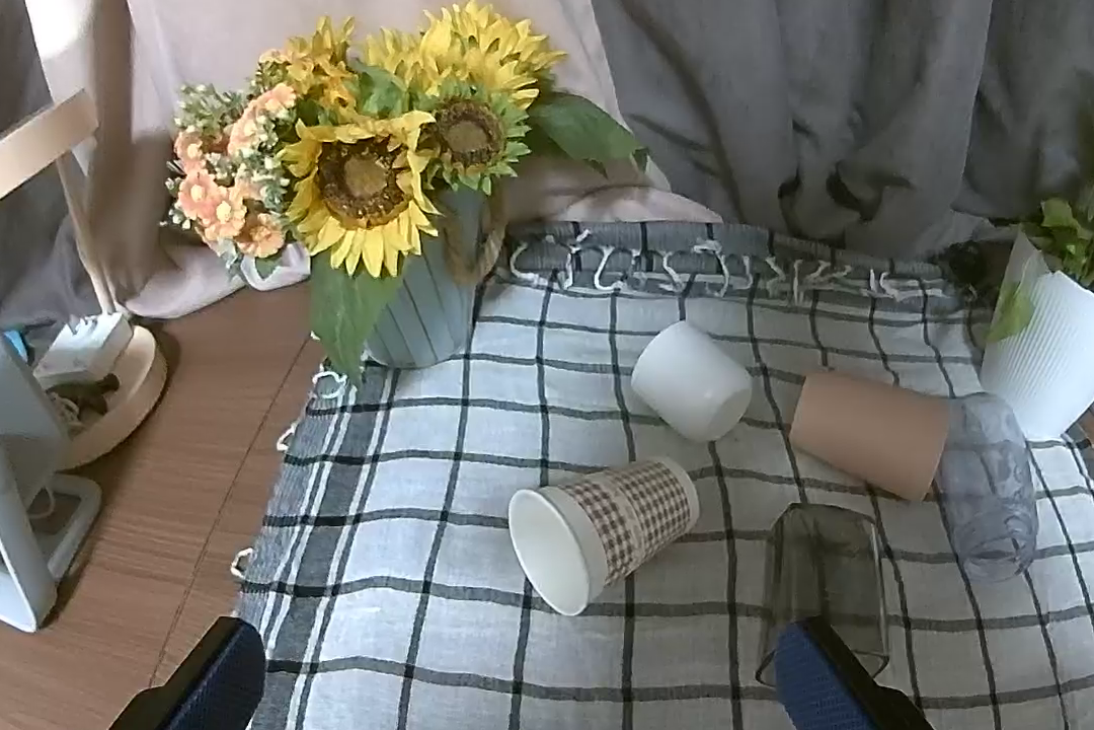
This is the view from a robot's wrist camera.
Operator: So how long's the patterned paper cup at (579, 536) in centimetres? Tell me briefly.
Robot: 10.6 centimeters, roughly.
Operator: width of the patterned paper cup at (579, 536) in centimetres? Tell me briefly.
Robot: Around 5.8 centimeters, I'd say.
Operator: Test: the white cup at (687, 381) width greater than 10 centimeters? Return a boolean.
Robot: False
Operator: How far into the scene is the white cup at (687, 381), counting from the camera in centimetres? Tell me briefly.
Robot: Looks like 39.9 centimeters.
